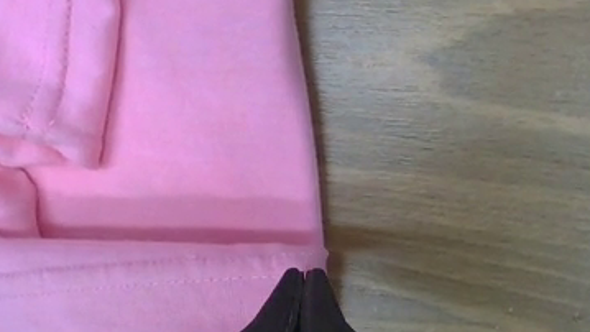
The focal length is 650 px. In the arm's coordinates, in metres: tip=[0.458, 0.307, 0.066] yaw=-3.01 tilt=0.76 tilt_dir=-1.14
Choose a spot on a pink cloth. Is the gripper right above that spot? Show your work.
Pink cloth: pixel (59, 179)
Going straight down, the gripper lands at: (349, 246)
Error right in the picture ≈ -0.090 m
Error up in the picture ≈ 0.019 m
Picture right, in the arm's axes = (cos(yaw), sin(yaw)) = (cos(-3.01), sin(-3.01)) = (-0.991, -0.131)
Picture up, in the arm's axes = (-sin(yaw), cos(yaw)) = (0.131, -0.991)
Move = error right × picture right + error up × picture up = -0.090 × (-0.991, -0.131) + 0.019 × (0.131, -0.991) = (0.092, -0.007) m
New position = tip + move = (0.458, 0.307) + (0.092, -0.007) = (0.550, 0.300) m
Length of the move = √(0.092² + (-0.007)²) = 0.092 m
Lined up (within 0.02 m)? 0.092 ≥ 0.02, so no
